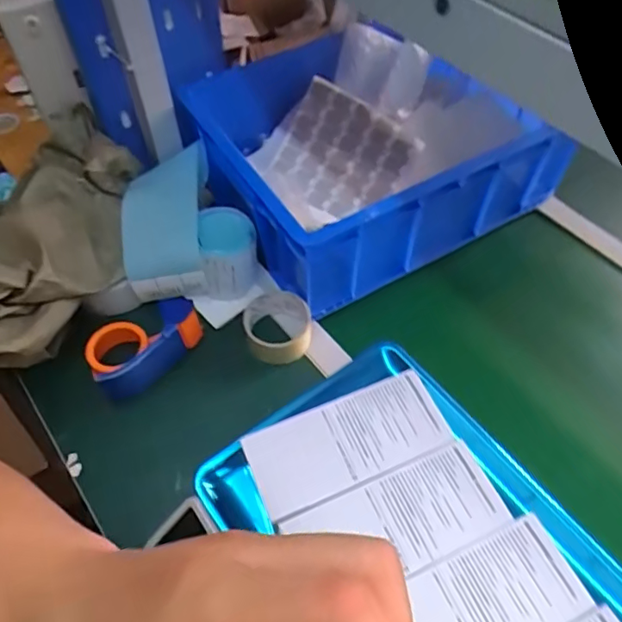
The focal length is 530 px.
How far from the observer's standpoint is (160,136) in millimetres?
735

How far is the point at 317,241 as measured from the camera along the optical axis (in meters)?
0.580

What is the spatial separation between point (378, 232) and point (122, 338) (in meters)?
0.342

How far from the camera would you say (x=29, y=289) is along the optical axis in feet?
1.999

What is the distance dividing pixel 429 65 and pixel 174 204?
45.6cm

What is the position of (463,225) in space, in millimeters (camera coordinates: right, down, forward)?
(217, -122, 752)

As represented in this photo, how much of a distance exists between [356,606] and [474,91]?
0.853 m

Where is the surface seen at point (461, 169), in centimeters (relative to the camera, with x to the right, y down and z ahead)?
(18.2, -17.1, 63.8)

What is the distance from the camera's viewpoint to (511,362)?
40.16 inches

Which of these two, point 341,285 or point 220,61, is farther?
point 220,61

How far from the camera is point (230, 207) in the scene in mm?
728

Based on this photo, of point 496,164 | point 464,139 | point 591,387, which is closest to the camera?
point 496,164

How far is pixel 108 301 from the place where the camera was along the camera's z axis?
2.212 feet

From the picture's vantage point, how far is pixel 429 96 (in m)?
0.865

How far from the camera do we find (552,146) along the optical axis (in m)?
0.714

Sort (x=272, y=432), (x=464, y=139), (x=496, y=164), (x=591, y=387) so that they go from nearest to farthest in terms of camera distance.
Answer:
(x=272, y=432) < (x=496, y=164) < (x=464, y=139) < (x=591, y=387)

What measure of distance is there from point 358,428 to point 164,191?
1.575 feet

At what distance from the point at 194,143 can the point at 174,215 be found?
0.356 ft

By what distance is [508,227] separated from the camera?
0.831 metres

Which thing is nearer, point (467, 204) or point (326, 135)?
point (467, 204)

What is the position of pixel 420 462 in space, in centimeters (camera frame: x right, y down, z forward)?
(8.7, 12.0, 41.8)

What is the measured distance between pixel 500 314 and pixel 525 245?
0.142 metres

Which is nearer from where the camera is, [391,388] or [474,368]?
[391,388]
